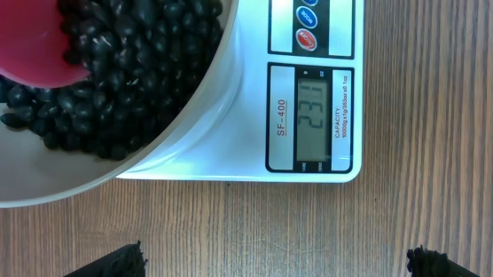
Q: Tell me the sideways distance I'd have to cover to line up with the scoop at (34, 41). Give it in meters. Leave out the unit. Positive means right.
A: -0.100
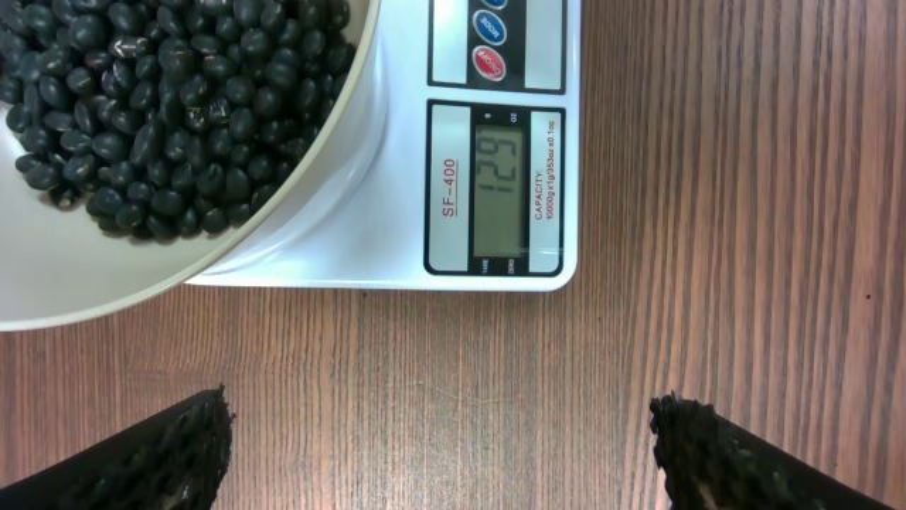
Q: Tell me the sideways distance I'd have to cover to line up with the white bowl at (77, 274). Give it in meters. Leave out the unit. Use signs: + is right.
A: -0.108
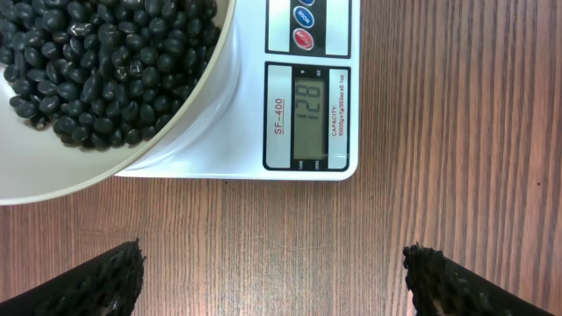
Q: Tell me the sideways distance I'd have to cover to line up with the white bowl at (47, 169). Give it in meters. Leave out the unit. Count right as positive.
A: -0.107
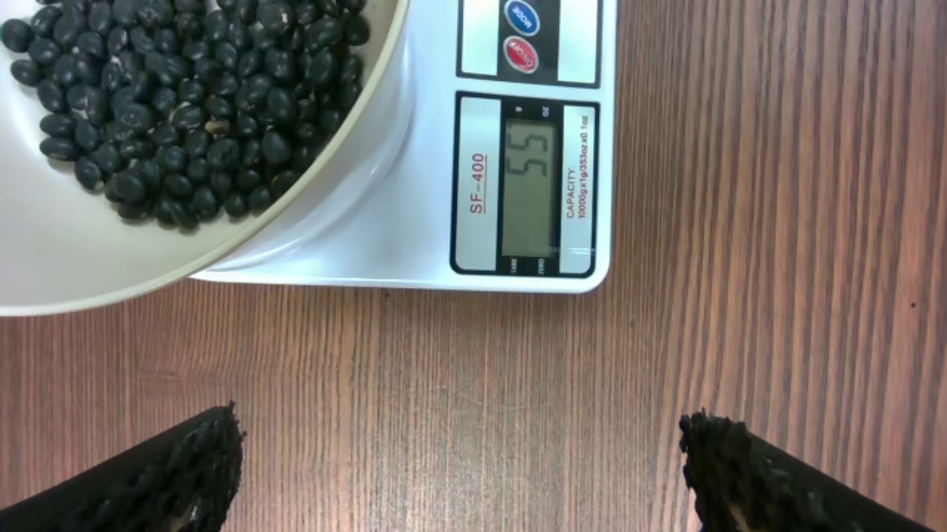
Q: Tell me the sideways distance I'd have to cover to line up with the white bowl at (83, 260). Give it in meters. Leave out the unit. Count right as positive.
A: -0.107
